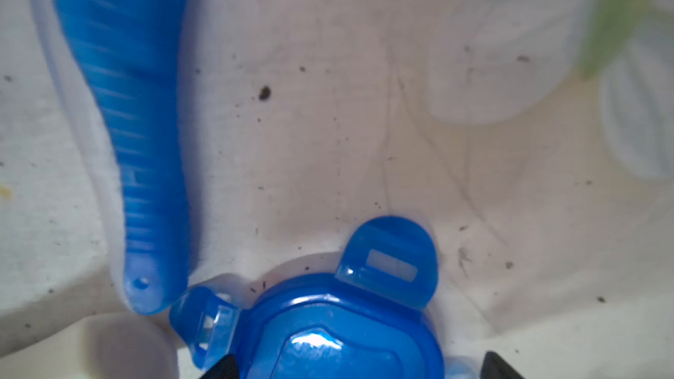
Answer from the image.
To be level with the blue lid at (332,345), the gripper must still advance 0.8 cm.
With the gripper as reference, the blue lid at (332,345) sits to the left.
